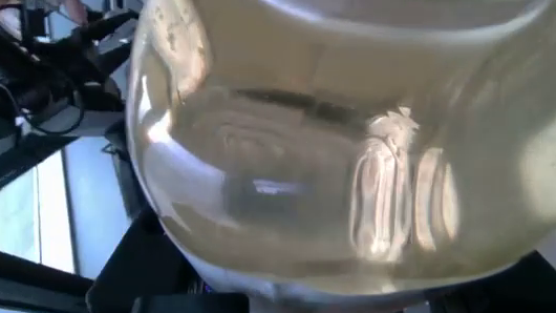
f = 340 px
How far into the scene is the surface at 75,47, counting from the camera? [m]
0.490 m, roughly.
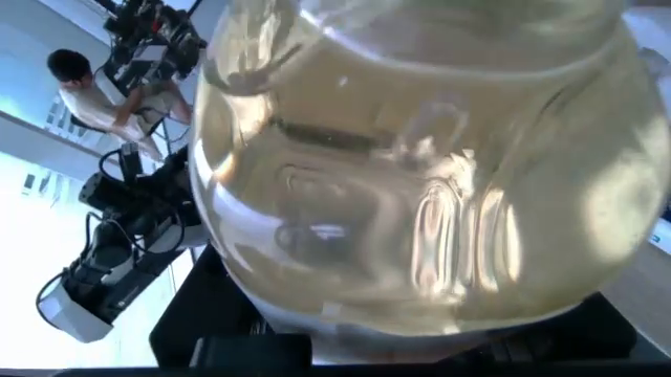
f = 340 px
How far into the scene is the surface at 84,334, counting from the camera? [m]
0.594 m, roughly.
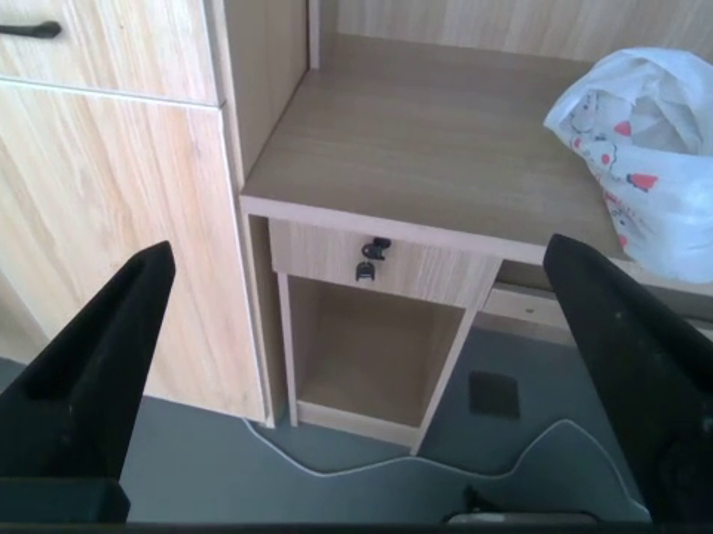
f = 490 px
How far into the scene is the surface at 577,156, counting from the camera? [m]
0.642 m, roughly.
